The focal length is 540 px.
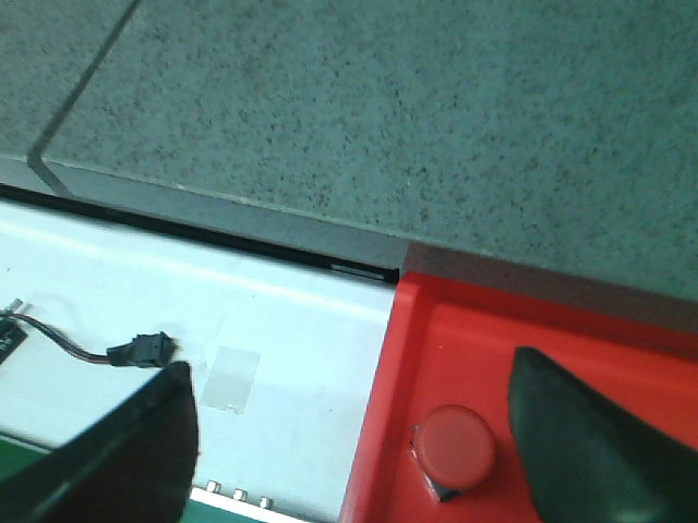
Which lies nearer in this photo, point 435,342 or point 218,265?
point 435,342

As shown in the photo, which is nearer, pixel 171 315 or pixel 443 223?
pixel 443 223

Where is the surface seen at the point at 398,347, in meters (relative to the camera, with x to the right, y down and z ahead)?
(0.033, 0.060, 0.329)

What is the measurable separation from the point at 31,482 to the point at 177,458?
0.105 ft

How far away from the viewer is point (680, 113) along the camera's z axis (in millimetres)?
311

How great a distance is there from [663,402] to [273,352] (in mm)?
244

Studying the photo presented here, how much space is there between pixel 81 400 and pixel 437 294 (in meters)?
0.243

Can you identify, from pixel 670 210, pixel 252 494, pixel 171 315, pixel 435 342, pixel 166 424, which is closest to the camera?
pixel 166 424

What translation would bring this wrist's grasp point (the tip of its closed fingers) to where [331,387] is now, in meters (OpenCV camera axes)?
(-0.012, 0.058, 0.232)

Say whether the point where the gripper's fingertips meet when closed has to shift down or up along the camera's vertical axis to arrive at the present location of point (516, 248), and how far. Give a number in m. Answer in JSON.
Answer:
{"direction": "up", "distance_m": 0.032}

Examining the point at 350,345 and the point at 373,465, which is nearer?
the point at 373,465

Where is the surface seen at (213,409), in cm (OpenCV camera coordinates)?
(-8.5, 10.3, 34.6)

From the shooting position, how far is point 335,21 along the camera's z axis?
0.373 m

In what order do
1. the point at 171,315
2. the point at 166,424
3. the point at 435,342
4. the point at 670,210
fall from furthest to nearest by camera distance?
the point at 171,315
the point at 435,342
the point at 670,210
the point at 166,424

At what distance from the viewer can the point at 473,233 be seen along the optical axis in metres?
0.286

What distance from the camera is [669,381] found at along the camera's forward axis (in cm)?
33.2

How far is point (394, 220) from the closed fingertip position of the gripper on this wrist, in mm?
186

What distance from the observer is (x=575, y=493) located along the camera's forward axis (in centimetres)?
8.7

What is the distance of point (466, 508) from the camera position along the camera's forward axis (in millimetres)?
304

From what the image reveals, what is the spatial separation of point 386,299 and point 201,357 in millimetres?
132

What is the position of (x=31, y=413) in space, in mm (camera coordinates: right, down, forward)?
(-203, 106, 350)

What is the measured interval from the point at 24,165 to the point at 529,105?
31.4 centimetres

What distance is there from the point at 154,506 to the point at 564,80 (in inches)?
12.78

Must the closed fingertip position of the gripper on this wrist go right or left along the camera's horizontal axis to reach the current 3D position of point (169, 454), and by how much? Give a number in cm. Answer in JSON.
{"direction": "left", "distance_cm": 3.5}

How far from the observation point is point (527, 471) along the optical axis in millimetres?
107

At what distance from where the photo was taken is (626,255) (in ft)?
0.897

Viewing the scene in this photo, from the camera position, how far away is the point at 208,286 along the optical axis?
0.389m
